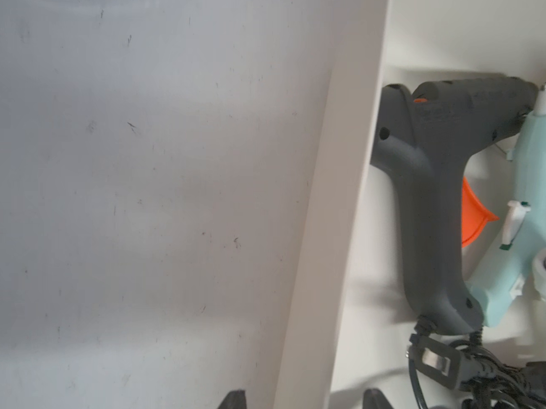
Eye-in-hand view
For the surface at (19, 34) versus the surface at (530, 234), closer to the camera is the surface at (19, 34).
For the surface at (134, 301) versus the surface at (251, 25), closer to the camera is the surface at (134, 301).
For the surface at (520, 226) versus the surface at (79, 267), closer to the camera is the surface at (79, 267).
The camera depth at the surface at (244, 154) is 170 mm.
As the crow flies, the surface at (530, 234) to the surface at (244, 154) is 188 mm.
The real-world distance between the surface at (79, 267) and the surface at (251, 25) is approximately 164 mm.
